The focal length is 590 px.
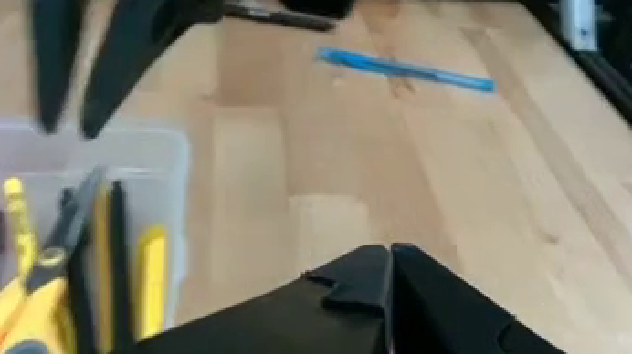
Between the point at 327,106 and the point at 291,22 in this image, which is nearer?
the point at 327,106

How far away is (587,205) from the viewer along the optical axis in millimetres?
390

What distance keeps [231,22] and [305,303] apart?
49.7 centimetres

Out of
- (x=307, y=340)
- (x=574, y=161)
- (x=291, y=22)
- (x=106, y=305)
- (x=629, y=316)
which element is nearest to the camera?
(x=307, y=340)

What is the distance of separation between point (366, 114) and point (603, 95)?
0.719 feet

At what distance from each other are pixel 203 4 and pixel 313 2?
46 mm

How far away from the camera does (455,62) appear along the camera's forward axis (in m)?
0.521

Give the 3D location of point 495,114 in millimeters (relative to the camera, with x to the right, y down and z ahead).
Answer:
(141, -50, 464)

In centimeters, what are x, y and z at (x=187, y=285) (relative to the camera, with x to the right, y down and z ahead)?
(-6.7, 5.7, 31.1)

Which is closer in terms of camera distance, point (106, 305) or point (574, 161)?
point (106, 305)

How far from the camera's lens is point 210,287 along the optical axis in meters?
0.311

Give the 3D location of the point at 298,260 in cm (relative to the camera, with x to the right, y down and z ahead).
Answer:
(-1.0, 4.6, 33.1)

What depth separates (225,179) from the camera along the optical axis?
37.7 centimetres

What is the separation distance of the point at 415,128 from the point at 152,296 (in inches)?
9.22

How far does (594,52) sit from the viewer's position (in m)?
0.557

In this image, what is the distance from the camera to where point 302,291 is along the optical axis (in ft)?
0.270

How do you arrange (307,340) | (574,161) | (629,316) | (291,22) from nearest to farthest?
(307,340)
(629,316)
(574,161)
(291,22)

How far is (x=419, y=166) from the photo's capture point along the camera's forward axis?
404 mm

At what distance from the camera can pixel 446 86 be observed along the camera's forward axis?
1.606 ft

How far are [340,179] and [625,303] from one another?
180 millimetres

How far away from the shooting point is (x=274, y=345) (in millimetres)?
61

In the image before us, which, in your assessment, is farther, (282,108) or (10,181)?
(282,108)
